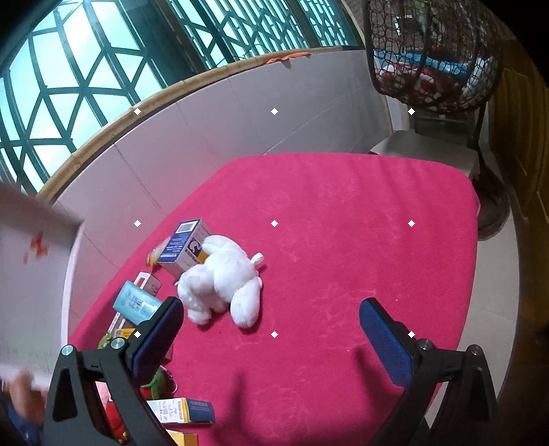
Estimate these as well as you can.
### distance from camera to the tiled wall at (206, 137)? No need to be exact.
531 mm

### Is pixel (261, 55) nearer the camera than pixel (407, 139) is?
Yep

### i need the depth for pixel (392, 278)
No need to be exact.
175 mm

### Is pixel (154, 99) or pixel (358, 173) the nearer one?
Pixel (358, 173)

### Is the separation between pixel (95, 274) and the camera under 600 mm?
Yep

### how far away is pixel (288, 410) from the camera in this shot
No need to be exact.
130 mm

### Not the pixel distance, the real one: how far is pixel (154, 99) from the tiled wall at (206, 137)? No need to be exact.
201 mm

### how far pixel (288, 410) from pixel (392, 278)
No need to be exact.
152 mm

